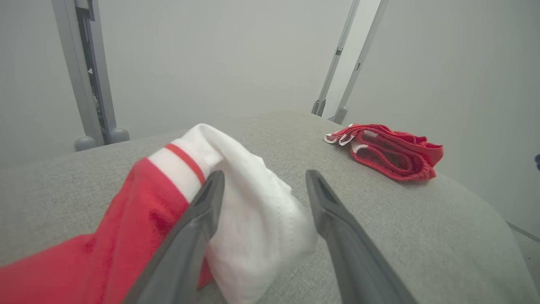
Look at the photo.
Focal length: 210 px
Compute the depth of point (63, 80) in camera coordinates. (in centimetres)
That's 37.4cm.
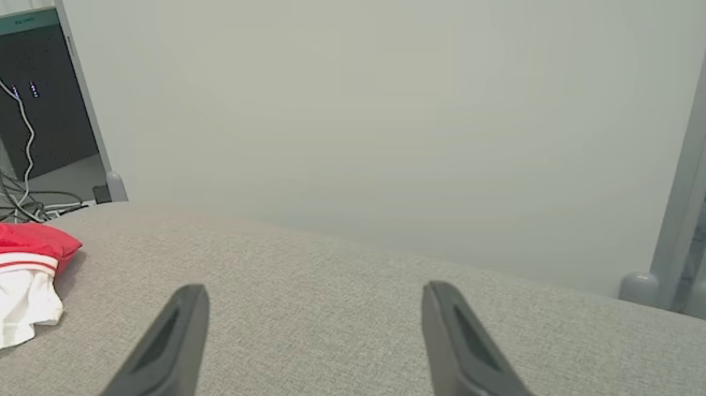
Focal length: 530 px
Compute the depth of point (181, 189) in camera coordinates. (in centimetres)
That's 99.8cm.
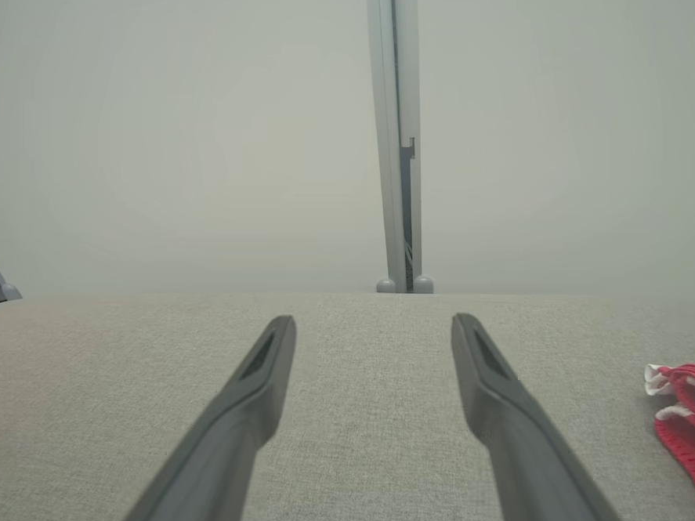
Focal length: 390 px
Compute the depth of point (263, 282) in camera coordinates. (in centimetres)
That's 82.9cm.
